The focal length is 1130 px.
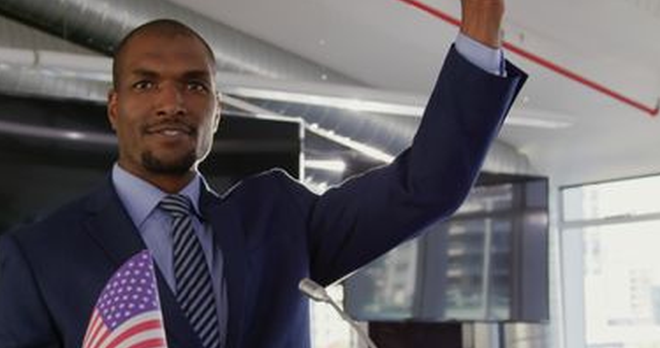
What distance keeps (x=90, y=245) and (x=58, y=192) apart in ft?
12.1

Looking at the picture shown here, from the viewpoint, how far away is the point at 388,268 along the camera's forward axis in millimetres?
7590

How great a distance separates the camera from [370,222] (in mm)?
1711

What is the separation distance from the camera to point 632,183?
972 centimetres

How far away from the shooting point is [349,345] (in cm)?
969

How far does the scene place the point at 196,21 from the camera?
6787 millimetres

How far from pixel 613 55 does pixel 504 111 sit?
547 cm

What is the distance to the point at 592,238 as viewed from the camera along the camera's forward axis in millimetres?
10143

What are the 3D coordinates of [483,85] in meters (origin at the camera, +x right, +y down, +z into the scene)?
(0.20, -0.12, 1.53)

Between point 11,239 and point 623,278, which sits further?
point 623,278

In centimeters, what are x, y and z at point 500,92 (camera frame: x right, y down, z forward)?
(23, -11, 154)

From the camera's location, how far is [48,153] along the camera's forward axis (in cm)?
521

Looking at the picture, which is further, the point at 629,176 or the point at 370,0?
the point at 629,176

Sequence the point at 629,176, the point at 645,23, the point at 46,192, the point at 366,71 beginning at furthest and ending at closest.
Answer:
the point at 629,176 > the point at 366,71 > the point at 645,23 > the point at 46,192

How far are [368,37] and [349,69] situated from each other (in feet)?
2.09

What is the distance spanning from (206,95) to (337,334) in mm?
8839

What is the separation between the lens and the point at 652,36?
21.2 ft

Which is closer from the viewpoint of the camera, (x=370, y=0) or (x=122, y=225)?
(x=122, y=225)

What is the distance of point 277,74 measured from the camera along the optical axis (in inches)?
279

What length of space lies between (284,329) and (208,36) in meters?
5.27

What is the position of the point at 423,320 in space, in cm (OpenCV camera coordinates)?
(62, 98, 760)

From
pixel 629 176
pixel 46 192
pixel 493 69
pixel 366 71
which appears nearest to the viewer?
pixel 493 69

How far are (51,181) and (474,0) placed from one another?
3953mm
